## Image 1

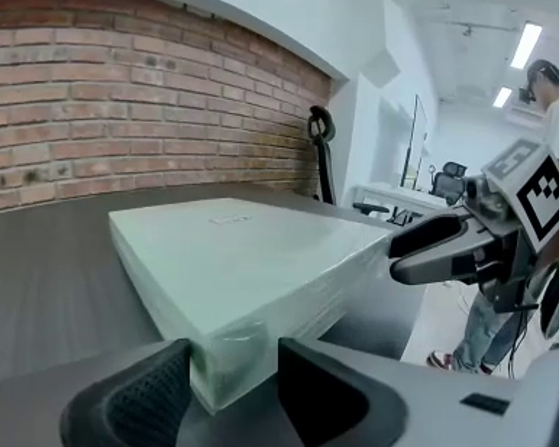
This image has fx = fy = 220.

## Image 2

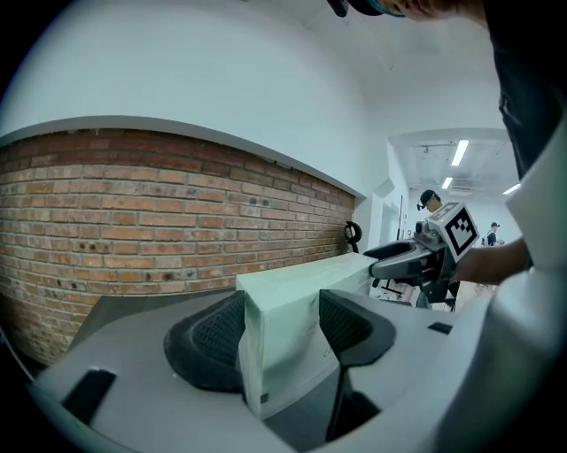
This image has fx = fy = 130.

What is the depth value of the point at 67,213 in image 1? About 38.1 centimetres
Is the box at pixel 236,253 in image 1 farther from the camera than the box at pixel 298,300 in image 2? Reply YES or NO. YES
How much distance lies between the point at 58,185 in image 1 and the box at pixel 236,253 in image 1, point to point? About 69.0 centimetres
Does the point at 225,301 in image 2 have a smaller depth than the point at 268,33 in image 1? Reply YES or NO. YES
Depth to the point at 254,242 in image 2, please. About 68.5 centimetres
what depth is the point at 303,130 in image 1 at About 125.2 centimetres
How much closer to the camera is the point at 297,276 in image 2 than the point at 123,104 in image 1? 41.4 centimetres
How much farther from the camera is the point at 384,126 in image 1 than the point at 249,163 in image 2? 133.2 centimetres
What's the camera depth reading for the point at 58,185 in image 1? About 44.0 centimetres
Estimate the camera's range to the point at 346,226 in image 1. About 24.0 centimetres
